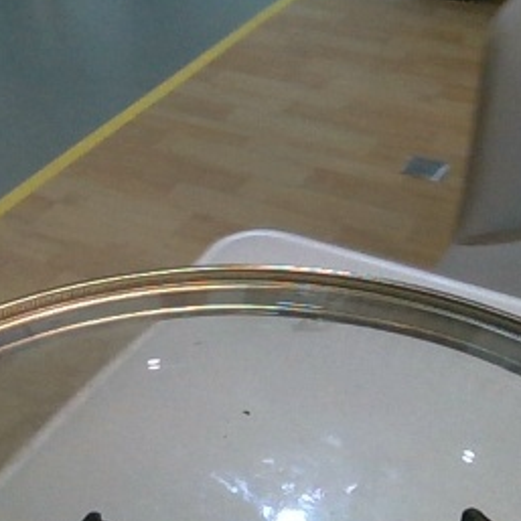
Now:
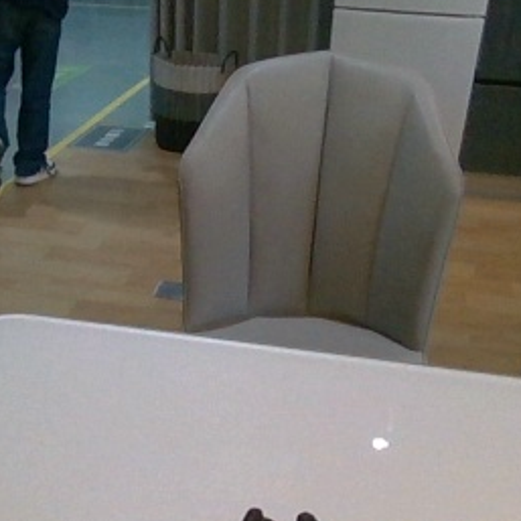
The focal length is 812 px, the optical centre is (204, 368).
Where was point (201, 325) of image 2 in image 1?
[476, 237]
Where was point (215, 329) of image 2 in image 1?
[492, 246]
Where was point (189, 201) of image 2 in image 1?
[495, 78]
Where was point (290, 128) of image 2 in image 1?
out of view
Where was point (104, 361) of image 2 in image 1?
hidden
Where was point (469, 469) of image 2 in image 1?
out of view
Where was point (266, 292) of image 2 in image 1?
out of view
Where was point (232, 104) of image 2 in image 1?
out of view
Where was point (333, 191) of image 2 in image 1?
out of view
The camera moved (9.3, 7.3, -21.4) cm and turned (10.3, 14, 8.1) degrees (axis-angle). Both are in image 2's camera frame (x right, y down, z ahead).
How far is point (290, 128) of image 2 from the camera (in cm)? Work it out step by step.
In image 1: out of view, so can't triangulate
Depth by eye ≈ 140.8 cm
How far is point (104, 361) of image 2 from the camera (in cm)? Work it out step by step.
In image 1: hidden, so can't triangulate
Depth by eye ≈ 82.8 cm
